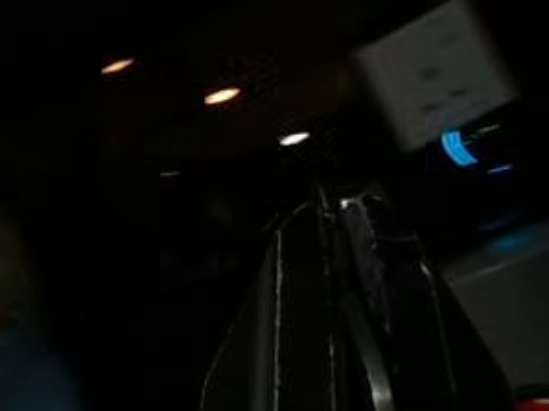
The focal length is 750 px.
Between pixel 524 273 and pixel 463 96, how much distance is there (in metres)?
0.185

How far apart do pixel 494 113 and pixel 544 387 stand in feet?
0.689

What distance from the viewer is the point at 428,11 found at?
20.34 inches

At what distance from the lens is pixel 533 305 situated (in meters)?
0.356

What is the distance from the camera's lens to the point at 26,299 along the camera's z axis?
21.33 inches

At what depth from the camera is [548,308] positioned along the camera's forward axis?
1.164 ft

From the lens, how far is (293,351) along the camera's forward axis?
76mm

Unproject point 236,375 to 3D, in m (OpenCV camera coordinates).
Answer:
(-0.004, 0.016, 0.075)

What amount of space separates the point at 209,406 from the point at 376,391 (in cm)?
1.6

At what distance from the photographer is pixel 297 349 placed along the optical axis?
0.077 meters

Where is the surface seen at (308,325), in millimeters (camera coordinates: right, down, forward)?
(3, 12, 79)

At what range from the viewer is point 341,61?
53.6 cm

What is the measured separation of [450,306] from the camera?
81 mm

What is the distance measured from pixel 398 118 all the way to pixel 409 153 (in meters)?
0.026

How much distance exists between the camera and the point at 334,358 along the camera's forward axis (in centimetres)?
7.6

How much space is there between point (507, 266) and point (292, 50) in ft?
0.844

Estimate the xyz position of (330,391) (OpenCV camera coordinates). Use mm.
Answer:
(5, 17, 73)
